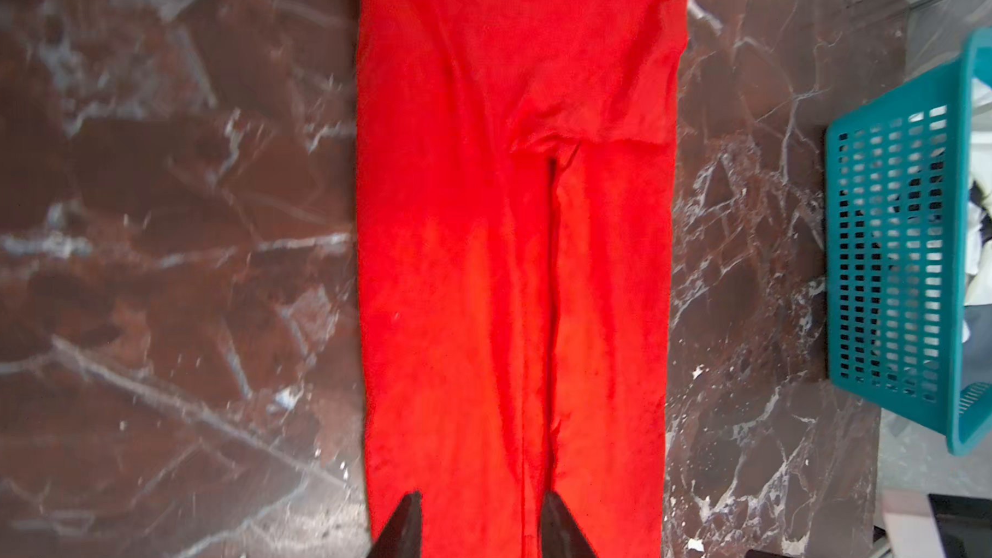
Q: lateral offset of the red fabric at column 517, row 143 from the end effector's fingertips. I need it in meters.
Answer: right by 0.026 meters
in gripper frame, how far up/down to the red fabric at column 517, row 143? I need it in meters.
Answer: up by 0.068 meters
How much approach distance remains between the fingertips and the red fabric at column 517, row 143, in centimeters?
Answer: roughly 19.2 centimeters
